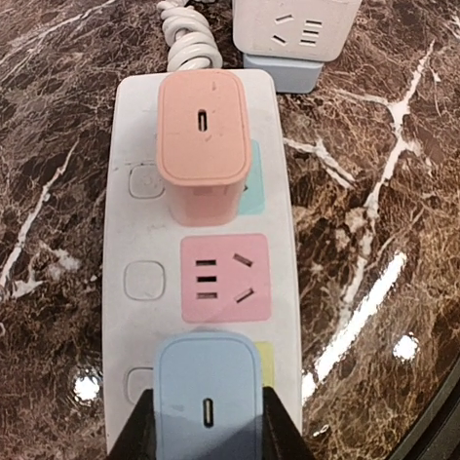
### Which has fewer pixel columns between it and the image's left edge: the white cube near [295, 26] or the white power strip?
the white power strip

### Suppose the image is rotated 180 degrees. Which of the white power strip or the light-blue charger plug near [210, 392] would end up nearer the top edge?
the light-blue charger plug

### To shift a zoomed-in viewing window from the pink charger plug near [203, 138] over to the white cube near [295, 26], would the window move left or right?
right

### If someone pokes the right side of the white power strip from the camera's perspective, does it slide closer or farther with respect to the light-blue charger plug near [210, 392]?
farther

